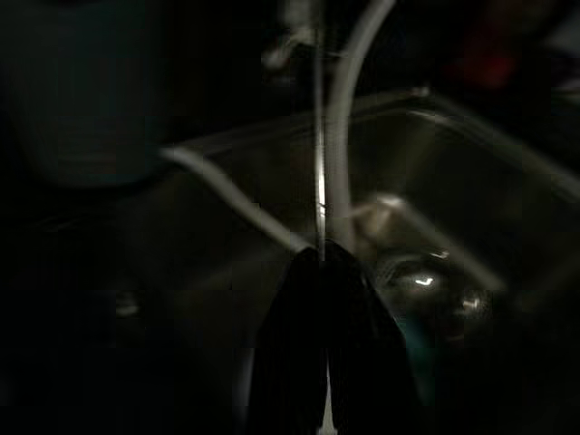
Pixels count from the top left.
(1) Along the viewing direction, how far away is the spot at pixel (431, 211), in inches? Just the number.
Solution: 22.8
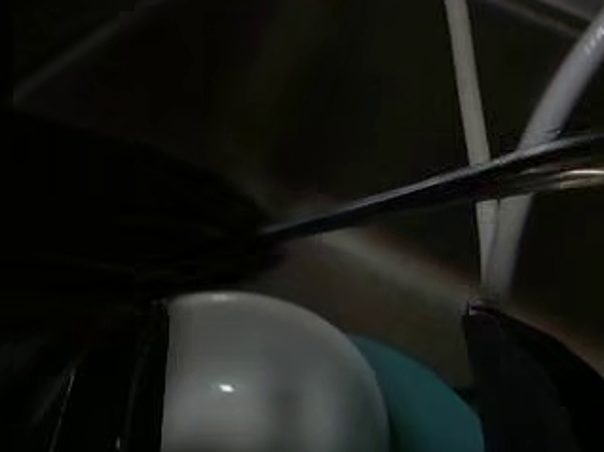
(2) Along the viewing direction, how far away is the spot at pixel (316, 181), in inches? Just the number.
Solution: 18.6
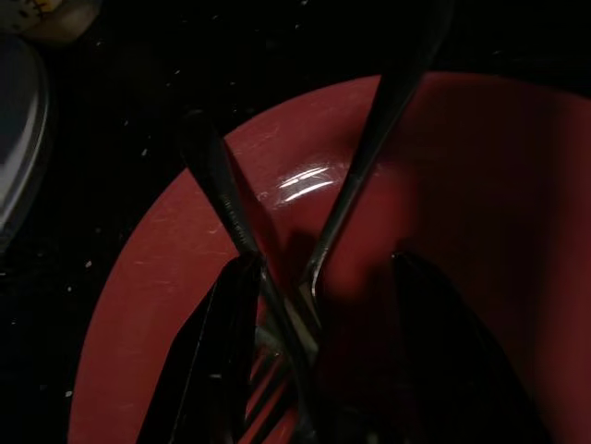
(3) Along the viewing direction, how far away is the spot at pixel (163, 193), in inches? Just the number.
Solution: 5.7
